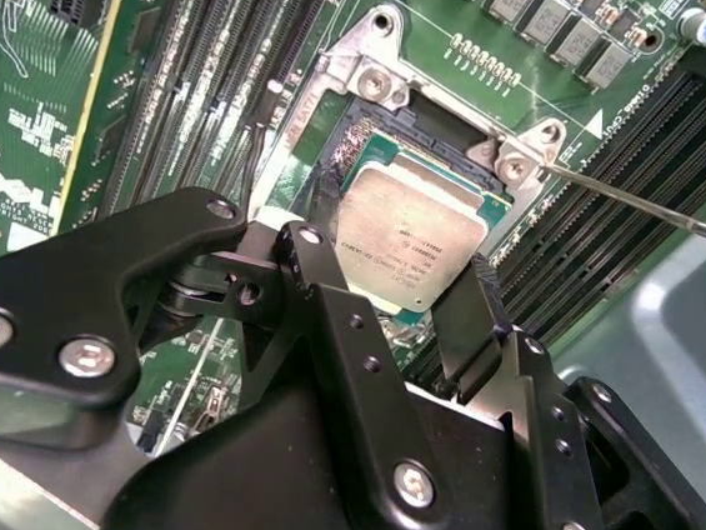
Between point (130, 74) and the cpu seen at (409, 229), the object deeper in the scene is the cpu seen at (409, 229).
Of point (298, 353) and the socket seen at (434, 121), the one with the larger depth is the socket seen at (434, 121).
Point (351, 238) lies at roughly 144 mm from the camera.
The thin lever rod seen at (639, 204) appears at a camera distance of 105 mm.
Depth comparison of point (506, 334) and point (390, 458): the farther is point (506, 334).
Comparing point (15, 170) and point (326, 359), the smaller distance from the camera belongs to point (326, 359).
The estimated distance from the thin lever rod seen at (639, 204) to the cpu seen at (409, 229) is 58 mm.
